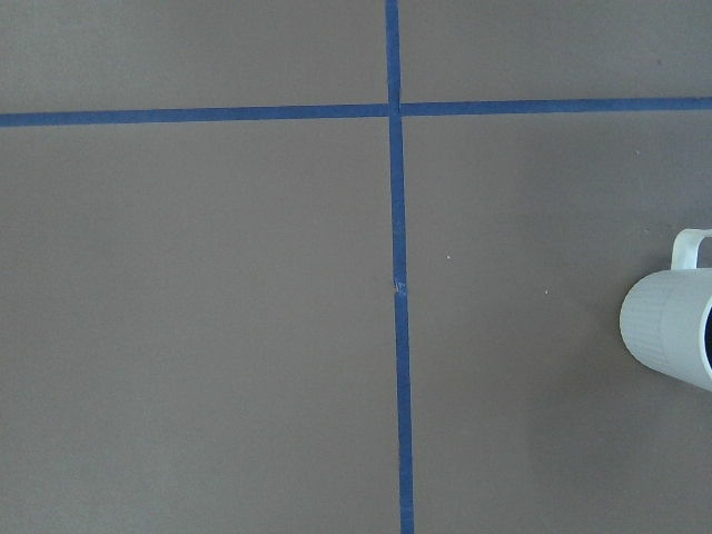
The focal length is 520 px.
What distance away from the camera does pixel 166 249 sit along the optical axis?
15.26 inches

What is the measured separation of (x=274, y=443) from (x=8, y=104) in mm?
323

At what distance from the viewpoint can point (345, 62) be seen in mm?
392

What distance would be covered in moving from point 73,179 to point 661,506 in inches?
20.05

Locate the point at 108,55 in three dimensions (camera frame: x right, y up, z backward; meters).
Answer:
(-0.187, 0.162, -0.388)

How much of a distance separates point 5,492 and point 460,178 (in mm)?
414

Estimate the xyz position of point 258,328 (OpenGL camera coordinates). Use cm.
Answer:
(-7.3, -4.4, -38.9)

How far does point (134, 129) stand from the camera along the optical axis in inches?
15.27

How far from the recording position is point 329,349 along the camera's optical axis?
0.390 metres

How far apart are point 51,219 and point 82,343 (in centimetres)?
9.5

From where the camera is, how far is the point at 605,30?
397mm

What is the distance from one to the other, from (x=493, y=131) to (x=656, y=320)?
0.580ft

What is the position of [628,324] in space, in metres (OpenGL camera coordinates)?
(0.201, -0.040, -0.384)

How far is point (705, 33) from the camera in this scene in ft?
1.305

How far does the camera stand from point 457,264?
39.3 centimetres

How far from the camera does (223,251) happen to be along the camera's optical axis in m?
0.389

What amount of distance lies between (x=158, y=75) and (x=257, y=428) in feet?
0.906

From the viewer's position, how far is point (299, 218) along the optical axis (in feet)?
1.280
